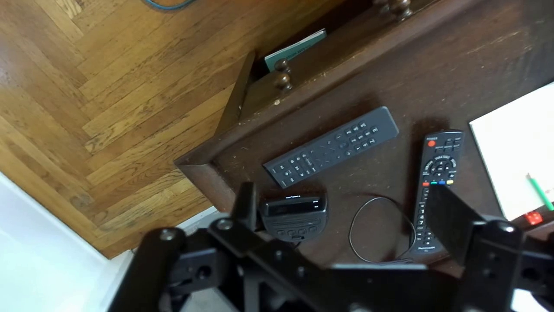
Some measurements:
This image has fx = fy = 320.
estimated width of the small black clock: 9.3 centimeters
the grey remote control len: 17.0 centimeters
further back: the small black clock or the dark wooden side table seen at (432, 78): the small black clock
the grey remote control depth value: 40.3 centimeters
